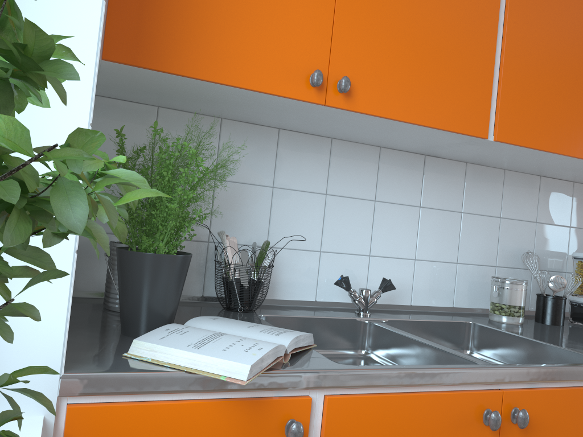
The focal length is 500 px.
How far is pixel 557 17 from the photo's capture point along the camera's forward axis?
152 cm

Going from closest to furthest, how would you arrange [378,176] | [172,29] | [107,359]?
[107,359], [172,29], [378,176]

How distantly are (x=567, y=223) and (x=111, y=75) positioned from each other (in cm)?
183

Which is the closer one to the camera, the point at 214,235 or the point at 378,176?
the point at 214,235

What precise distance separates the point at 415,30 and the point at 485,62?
0.25m

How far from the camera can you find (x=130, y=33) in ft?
3.46

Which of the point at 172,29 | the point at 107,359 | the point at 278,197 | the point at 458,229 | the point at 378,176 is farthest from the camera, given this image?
the point at 458,229

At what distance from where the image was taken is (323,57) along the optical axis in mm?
1226

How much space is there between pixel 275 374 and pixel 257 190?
778 mm

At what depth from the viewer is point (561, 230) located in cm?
204

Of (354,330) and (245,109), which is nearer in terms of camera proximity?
(245,109)

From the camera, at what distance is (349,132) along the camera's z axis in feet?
5.01

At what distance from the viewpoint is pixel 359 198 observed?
5.53 ft

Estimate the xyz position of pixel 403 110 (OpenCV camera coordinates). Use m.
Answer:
(0.33, -0.27, 1.31)

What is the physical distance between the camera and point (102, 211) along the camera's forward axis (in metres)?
0.20

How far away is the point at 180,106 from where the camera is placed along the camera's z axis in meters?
1.40

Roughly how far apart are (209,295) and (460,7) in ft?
3.53

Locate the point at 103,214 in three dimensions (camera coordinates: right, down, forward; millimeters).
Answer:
(-66, 1, 193)

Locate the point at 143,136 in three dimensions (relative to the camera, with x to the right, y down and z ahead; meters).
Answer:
(-0.37, -0.22, 1.42)

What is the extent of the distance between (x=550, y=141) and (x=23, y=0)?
1427 mm

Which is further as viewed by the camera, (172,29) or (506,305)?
(506,305)

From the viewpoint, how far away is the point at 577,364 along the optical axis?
3.76ft

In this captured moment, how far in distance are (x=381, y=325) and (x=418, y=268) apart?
0.41m
